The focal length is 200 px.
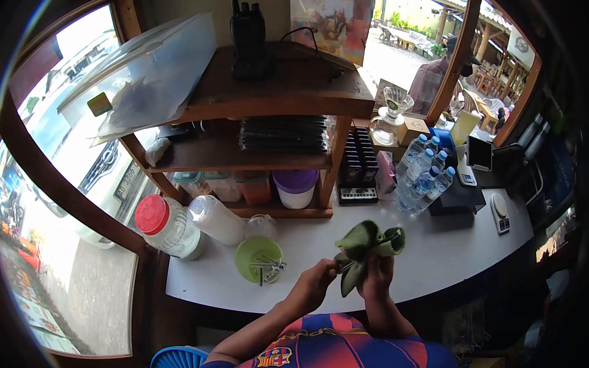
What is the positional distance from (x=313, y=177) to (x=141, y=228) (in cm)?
47.4

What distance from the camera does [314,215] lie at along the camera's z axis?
64.6 cm

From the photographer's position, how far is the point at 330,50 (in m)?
0.357

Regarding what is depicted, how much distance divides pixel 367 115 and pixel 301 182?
0.266 metres

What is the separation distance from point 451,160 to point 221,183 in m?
0.900

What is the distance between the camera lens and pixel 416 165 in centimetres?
57.4

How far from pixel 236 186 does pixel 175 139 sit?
26.2 centimetres

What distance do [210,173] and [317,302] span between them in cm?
44.8

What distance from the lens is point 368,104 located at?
28.0 cm

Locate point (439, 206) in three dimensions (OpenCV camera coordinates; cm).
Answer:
(60.3, 9.9, 64.3)

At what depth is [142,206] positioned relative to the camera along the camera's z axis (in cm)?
40.3

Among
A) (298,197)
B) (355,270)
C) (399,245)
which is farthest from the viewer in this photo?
(298,197)

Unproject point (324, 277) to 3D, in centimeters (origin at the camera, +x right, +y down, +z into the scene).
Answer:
(5.5, 17.0, 32.2)

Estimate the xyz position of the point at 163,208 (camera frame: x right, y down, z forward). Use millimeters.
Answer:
(-326, 65, 408)

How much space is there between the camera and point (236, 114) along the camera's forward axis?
0.908ft

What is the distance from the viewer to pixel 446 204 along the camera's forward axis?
0.576 m

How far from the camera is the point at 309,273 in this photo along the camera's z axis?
1.073ft

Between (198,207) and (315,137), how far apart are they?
0.358 metres

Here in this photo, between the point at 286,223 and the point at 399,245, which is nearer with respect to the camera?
the point at 399,245

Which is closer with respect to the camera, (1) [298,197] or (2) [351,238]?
(2) [351,238]

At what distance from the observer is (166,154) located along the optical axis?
1.536 ft

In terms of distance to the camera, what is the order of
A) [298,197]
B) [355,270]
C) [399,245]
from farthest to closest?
[298,197] > [355,270] > [399,245]
